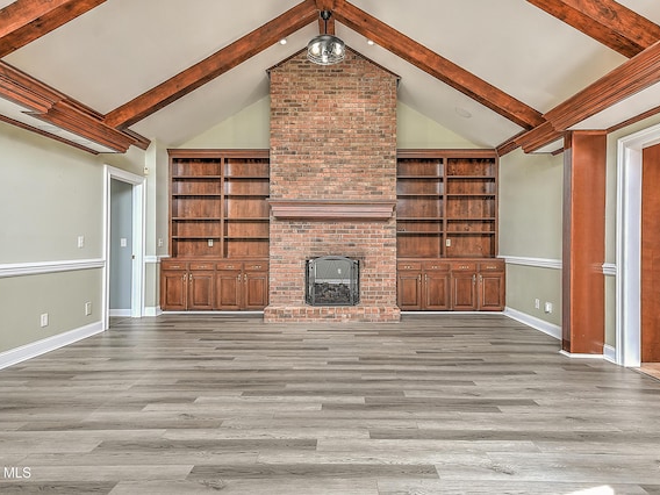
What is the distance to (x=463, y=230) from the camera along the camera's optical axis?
747 cm

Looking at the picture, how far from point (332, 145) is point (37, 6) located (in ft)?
13.0

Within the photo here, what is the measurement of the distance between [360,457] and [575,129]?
3.81 m

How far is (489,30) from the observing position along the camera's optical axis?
4333mm

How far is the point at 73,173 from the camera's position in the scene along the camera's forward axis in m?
5.15

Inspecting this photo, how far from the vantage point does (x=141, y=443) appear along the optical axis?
2497 millimetres

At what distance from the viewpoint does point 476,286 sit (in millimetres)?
7117

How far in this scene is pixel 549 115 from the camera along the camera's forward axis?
4.58 meters

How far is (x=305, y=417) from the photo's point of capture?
284cm

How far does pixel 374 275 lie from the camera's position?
663cm

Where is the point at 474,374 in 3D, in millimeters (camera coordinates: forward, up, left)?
(3778, -1062, -1209)

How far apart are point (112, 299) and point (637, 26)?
7023mm

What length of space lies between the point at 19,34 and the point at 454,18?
12.2ft

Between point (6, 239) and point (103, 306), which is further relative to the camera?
point (103, 306)

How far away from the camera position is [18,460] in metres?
2.32

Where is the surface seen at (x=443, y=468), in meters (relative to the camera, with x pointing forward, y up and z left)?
(2.19, -1.07, -0.55)

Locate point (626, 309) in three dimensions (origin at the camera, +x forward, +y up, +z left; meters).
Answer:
(4.12, -0.57, -2.73)

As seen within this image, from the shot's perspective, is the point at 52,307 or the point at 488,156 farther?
the point at 488,156

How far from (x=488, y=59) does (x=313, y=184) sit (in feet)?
9.38

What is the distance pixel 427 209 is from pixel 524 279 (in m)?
1.97

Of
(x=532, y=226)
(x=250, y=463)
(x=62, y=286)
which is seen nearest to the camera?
(x=250, y=463)

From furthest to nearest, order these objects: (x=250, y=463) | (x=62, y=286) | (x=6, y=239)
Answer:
1. (x=62, y=286)
2. (x=6, y=239)
3. (x=250, y=463)
